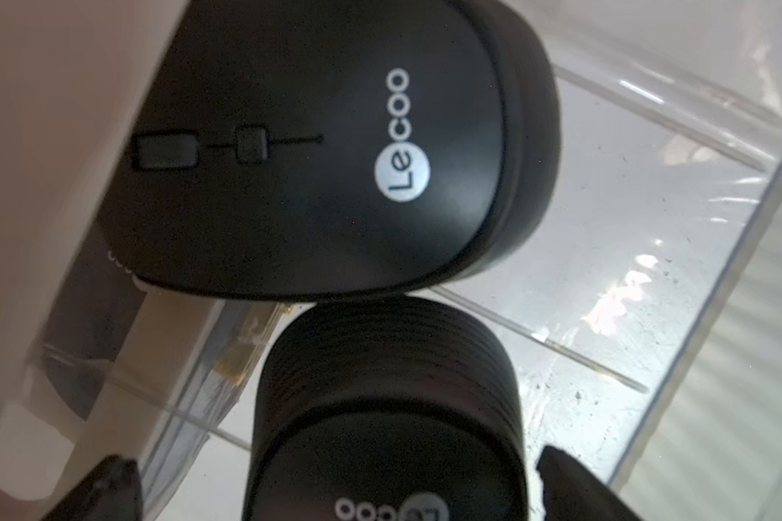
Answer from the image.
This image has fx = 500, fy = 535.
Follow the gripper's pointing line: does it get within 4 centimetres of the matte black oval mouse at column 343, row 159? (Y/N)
N

